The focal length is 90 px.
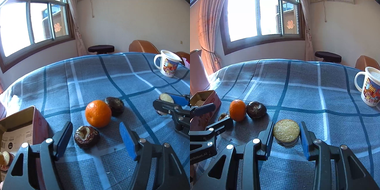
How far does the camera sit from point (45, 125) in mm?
148

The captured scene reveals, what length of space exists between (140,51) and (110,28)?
4.219ft

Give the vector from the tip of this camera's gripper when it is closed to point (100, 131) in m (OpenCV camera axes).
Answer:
(0.007, 0.021, 0.018)

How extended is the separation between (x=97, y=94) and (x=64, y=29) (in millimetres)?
2178

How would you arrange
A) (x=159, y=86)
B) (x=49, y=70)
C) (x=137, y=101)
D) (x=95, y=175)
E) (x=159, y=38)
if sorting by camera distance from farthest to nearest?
(x=159, y=38)
(x=49, y=70)
(x=159, y=86)
(x=137, y=101)
(x=95, y=175)

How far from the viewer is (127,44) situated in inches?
75.93

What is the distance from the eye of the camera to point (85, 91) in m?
0.232

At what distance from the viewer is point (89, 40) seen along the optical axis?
209.7 cm

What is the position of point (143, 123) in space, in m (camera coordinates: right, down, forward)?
(0.093, 0.054, 0.147)

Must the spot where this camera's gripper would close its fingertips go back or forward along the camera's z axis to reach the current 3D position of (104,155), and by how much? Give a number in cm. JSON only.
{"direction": "back", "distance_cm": 1.8}

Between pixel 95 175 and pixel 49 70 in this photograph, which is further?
pixel 49 70

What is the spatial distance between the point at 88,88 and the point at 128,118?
0.130m

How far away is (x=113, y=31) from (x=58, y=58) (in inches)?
59.05

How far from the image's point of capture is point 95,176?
85 mm

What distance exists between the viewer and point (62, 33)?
159.6 centimetres

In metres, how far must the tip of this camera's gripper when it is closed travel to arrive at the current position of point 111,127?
0.038

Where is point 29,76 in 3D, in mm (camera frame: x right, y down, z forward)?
(-244, -73, 266)

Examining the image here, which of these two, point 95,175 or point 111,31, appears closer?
point 95,175

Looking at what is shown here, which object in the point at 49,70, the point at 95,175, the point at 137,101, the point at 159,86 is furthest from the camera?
the point at 49,70

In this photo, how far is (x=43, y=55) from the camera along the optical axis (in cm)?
112.0

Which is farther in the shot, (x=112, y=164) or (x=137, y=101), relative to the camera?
(x=137, y=101)

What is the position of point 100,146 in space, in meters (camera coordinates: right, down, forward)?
(0.008, 0.080, 0.124)

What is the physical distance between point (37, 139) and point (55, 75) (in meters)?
0.223

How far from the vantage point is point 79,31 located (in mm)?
1896

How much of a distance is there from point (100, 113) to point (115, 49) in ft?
7.834

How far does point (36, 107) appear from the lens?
209mm

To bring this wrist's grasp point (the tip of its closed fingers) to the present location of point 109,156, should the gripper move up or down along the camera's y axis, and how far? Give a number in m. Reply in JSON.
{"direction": "down", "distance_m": 0.049}
